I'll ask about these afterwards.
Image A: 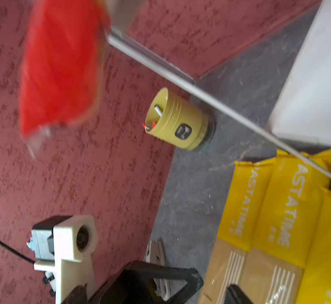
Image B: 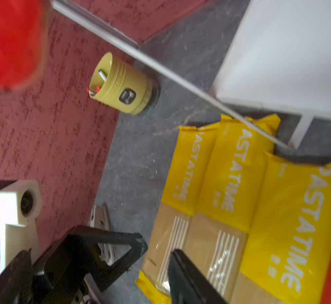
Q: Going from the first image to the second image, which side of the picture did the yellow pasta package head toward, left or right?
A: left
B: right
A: A
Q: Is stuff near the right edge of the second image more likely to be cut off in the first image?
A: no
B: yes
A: B
